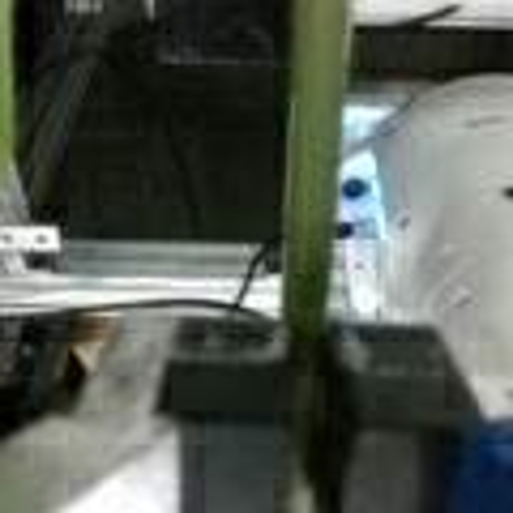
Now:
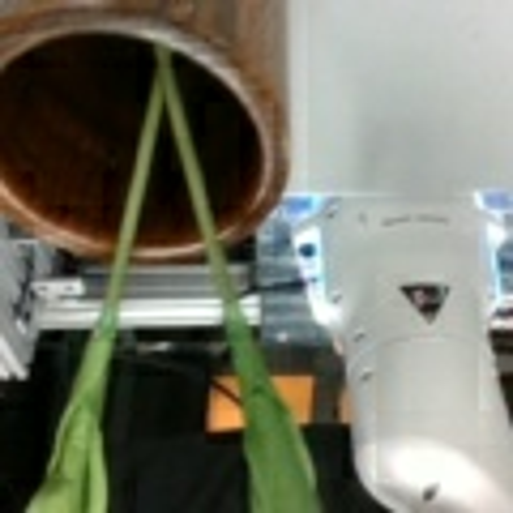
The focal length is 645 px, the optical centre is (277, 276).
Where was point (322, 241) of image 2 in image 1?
[377, 164]
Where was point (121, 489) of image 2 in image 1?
out of view
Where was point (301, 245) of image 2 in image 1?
[345, 182]
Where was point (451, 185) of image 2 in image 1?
out of view
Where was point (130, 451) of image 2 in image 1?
out of view
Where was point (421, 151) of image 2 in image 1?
out of view
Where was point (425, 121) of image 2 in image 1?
out of view
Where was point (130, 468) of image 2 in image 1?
out of view
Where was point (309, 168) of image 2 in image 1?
out of view
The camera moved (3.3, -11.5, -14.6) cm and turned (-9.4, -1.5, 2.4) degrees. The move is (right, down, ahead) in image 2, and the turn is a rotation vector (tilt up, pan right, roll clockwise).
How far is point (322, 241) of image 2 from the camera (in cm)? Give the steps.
In image 1: (377, 164)
Lens distortion: small
Corrected for the turn = (377, 164) rotated by (9.4, 1.5, -2.4) degrees = (392, 45)
Disparity in y = 45 − 241 = -196 px
Pixels from centre = 45 − 276 = -231 px
Depth = (focal length × move down − pixels from centre × move ahead) ÷ disparity = (645 × (-11.5) − (-231) × (-14.6)) ÷ (-196) = (-7417.5 − 3372.6) ÷ (-196) = -10790.1 ÷ (-196) = 55.1 cm
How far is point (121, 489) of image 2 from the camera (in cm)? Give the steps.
In image 1: out of view, so can't triangulate
Estimated depth ≈ 117.2 cm
